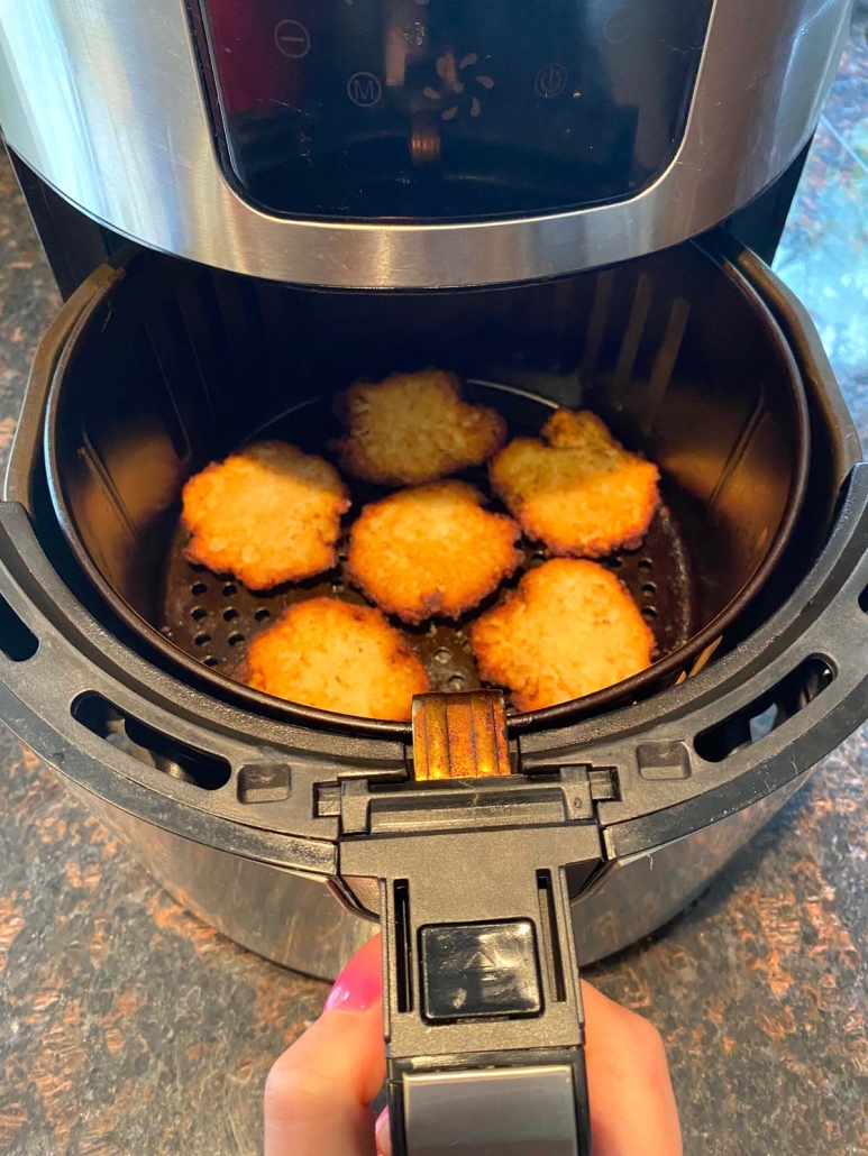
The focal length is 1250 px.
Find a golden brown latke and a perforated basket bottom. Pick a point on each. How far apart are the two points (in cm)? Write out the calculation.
Golden brown latke: pixel (336, 660), depth ≈ 38.4 cm
Perforated basket bottom: pixel (439, 647), depth ≈ 41.4 cm
Offset across the image ≈ 3.2 cm
Depth offset = 41.4 - 38.4 = 3.0 cm
Distance = √(offset across the image² + depth offset²) = √(3.2² + 3.0²) = 4.4 cm
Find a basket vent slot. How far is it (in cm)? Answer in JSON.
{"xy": [151, 743], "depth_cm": 29.5}
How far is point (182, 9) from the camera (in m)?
0.256
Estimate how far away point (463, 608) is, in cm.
41.1
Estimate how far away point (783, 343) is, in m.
0.340
